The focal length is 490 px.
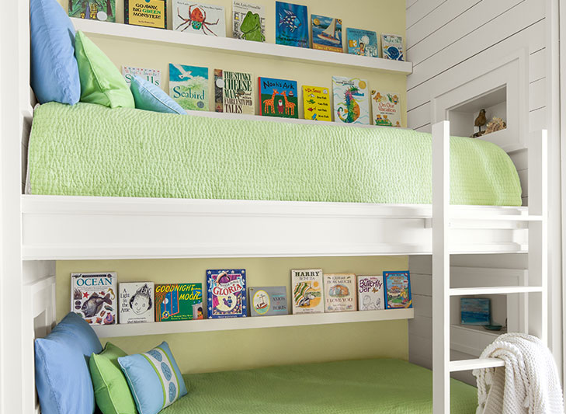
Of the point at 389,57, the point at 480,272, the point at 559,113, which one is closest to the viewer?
the point at 559,113

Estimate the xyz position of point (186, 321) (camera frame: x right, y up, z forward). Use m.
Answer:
(-0.48, -0.57, 2.45)

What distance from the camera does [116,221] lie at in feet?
4.70

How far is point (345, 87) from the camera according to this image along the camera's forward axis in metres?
2.94

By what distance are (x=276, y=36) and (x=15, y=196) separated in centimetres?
189

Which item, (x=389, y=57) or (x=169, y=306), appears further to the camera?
(x=389, y=57)

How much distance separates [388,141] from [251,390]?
4.12 ft

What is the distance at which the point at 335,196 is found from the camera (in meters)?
1.64

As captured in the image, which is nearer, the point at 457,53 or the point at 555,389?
the point at 555,389

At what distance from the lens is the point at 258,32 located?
275 cm

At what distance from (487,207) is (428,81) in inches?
49.8

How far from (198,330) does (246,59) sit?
4.89ft

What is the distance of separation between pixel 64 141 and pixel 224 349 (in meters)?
1.58

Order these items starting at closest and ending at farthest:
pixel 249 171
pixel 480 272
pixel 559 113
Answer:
pixel 249 171, pixel 559 113, pixel 480 272

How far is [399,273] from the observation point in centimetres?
293

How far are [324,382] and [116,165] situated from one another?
4.74 ft

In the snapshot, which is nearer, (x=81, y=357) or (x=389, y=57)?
(x=81, y=357)

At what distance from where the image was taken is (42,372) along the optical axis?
1443mm

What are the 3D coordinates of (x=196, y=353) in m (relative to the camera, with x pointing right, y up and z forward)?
(-0.45, -0.76, 2.56)

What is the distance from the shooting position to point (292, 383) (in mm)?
2295

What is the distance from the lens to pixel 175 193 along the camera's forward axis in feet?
4.84

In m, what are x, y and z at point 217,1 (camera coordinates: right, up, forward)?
(-0.36, 1.12, 2.72)

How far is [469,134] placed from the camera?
2729 millimetres
